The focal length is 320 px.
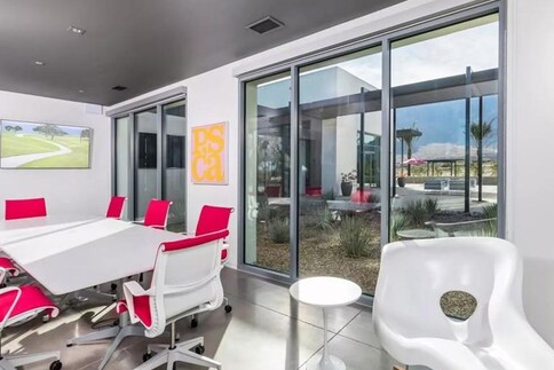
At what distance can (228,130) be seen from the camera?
457 centimetres

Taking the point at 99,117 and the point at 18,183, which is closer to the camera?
the point at 18,183

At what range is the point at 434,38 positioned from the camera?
3037 mm

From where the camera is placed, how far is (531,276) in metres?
2.38

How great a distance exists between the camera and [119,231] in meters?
3.29

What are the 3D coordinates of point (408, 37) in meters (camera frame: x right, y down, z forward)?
(1.20, -1.35, 3.12)

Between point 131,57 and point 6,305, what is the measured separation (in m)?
3.36

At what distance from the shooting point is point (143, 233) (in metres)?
3.24

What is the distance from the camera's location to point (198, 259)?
193 centimetres

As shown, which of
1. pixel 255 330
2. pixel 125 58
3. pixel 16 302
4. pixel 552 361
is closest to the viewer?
pixel 552 361

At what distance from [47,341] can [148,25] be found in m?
3.09

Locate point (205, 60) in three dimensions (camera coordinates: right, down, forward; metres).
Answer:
(-0.96, -1.63, 4.40)

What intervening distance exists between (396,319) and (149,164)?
17.9 feet

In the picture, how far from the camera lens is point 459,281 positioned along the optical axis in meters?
2.04

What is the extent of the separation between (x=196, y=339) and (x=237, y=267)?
2.22m

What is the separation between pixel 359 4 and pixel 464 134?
1486 mm

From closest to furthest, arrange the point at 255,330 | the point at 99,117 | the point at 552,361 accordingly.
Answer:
1. the point at 552,361
2. the point at 255,330
3. the point at 99,117

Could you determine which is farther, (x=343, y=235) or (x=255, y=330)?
(x=343, y=235)

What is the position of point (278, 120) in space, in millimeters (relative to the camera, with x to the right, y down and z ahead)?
(13, -804, 4209)

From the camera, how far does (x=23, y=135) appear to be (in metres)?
5.87

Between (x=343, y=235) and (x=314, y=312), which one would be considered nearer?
(x=314, y=312)

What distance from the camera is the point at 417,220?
3.10 meters

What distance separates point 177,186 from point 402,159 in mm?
3790
